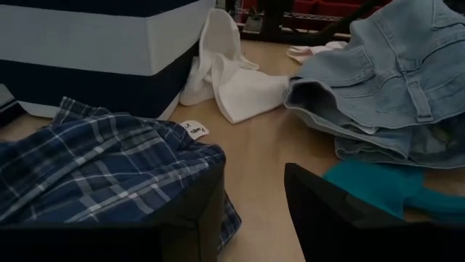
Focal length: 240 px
If the small white size tag located at (194, 127) is the target, is a leftward correction in the camera view the wrong move?
1. yes 2. no
2
With the least rotation, the arm should get the plaid shirt located at (99, 168) off the edge of the image. Should the camera yaw right or left?
1. left 2. right
2
